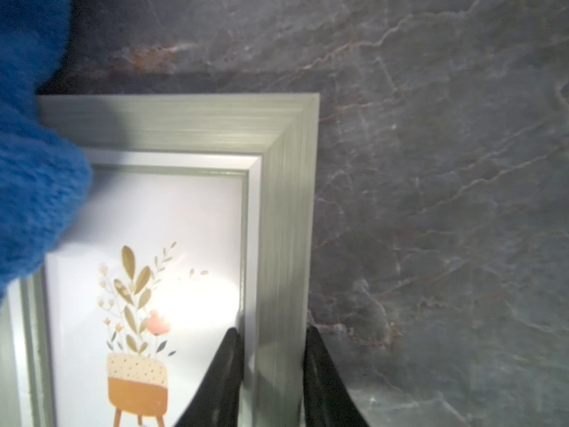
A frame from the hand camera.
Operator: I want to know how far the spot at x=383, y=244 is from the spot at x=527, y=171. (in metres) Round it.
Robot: About 0.05 m.
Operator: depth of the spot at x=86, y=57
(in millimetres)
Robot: About 95 mm.
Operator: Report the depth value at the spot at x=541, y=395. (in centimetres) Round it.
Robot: About 10 cm.
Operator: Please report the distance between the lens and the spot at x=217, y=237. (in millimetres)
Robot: About 93 mm.
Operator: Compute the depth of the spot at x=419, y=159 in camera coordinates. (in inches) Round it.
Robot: About 4 in.
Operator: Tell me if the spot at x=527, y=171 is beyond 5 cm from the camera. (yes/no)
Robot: Yes.
